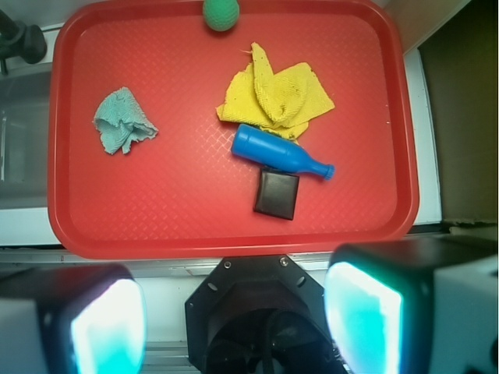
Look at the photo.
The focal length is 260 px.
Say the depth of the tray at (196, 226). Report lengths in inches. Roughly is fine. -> I'd estimate 11 in.
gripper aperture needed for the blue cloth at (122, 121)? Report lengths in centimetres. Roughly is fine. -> 6 cm, roughly.
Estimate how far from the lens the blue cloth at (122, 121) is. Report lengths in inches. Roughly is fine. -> I'd estimate 10 in.
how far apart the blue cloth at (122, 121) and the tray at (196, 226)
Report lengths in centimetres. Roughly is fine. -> roughly 13 cm
